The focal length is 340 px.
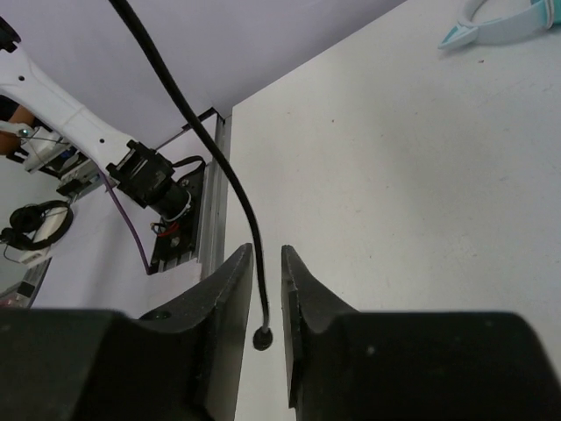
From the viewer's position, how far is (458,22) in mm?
478

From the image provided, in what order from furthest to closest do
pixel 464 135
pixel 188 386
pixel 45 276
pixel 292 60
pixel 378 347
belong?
pixel 45 276
pixel 292 60
pixel 464 135
pixel 188 386
pixel 378 347

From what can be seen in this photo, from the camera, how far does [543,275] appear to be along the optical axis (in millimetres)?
272

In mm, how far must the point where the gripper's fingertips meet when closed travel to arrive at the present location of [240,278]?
42

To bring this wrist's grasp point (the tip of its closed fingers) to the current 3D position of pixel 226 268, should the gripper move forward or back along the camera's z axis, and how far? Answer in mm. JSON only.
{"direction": "back", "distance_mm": 37}

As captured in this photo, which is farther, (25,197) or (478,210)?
(25,197)

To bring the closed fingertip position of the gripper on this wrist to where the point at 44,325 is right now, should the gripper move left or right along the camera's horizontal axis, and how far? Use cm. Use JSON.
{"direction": "left", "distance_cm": 1.7}

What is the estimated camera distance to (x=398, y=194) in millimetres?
395

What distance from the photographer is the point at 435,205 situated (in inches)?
14.17

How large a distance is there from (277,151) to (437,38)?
306 mm

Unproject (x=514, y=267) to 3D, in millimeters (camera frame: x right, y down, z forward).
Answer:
(197, 43, 286)

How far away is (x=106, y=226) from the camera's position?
2.589ft

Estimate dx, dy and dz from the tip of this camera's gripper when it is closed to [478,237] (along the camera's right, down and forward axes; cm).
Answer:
(19.0, 0.3, 16.8)

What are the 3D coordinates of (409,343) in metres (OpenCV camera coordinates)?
(0.012, 0.012, 0.032)

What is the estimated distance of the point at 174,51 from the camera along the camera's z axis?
2.370 ft

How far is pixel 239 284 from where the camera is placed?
10.6 cm

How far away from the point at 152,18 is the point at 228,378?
769mm

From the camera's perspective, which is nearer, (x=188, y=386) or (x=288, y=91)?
(x=188, y=386)

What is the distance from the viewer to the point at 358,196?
0.425 m

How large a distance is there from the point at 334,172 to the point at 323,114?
0.483 feet

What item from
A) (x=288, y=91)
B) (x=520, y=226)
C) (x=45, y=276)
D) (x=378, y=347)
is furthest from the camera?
(x=45, y=276)

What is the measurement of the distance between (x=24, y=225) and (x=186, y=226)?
2.001ft

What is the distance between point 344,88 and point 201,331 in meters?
0.590

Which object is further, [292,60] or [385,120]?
[292,60]

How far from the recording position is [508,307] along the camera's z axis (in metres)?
0.271

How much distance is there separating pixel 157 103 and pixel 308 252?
59.1 cm

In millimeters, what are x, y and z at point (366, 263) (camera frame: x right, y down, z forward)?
(91, 51, 364)
